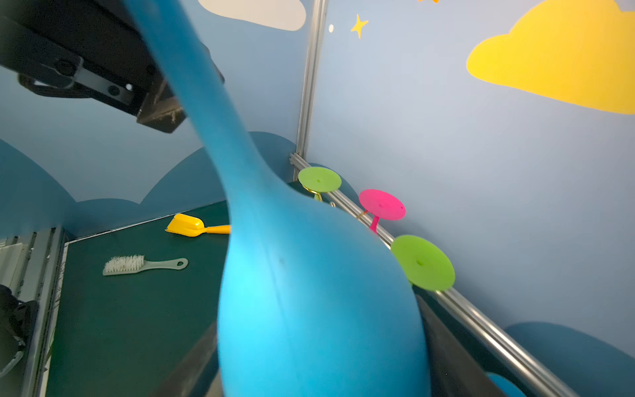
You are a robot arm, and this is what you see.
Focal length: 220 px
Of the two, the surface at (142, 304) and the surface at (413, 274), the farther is the surface at (142, 304).
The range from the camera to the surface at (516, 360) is 43.7 cm.
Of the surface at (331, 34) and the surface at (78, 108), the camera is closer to the surface at (78, 108).
